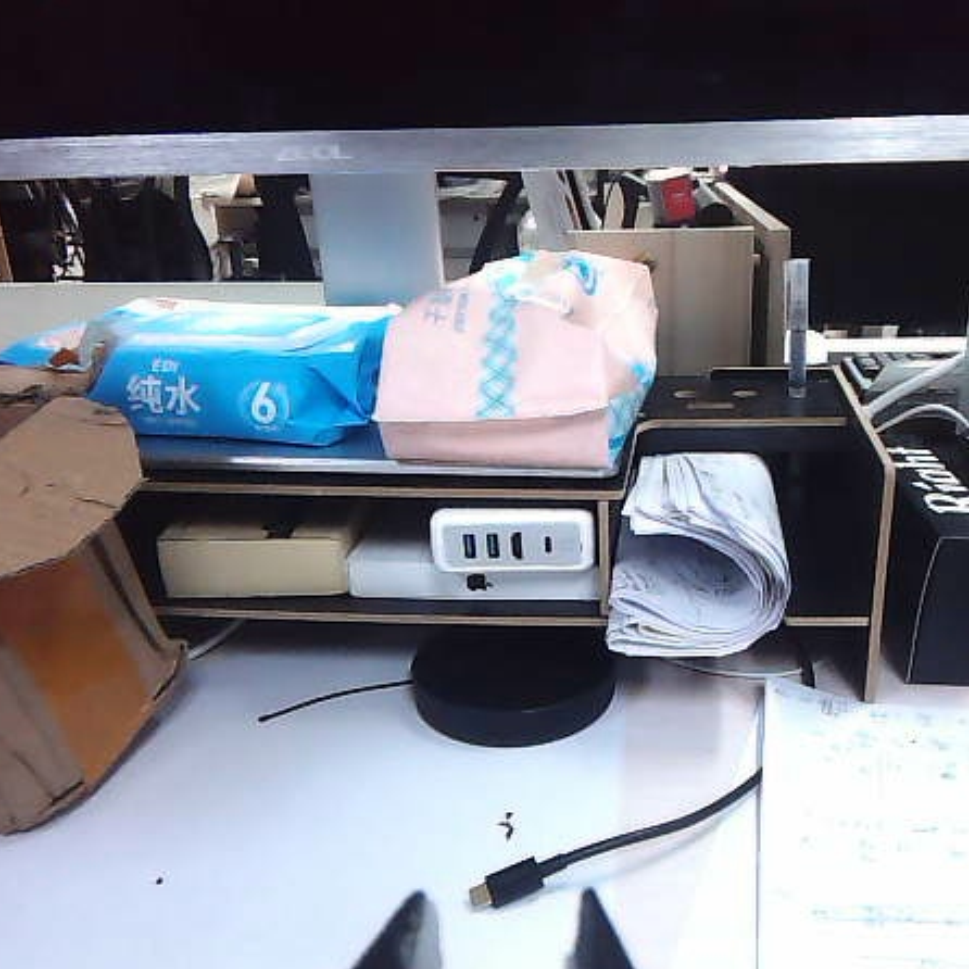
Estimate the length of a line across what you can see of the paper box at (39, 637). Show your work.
Actual size ≈ 18.1 cm
Endpoints: (39, 372), (39, 820)
Apparent size = 820 - 372 = 448 px
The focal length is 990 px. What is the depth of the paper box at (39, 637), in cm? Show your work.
Depth = focal length × actual size / apparent size = 990 × 18.1 / 448 = 40.0 cm
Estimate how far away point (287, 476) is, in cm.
45.8
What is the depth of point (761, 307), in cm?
62.0
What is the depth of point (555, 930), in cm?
34.3
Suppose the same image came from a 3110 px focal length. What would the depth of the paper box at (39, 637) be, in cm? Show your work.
Depth = focal length × actual size / apparent size = 3110 × 18.1 / 448 = 125.6 cm
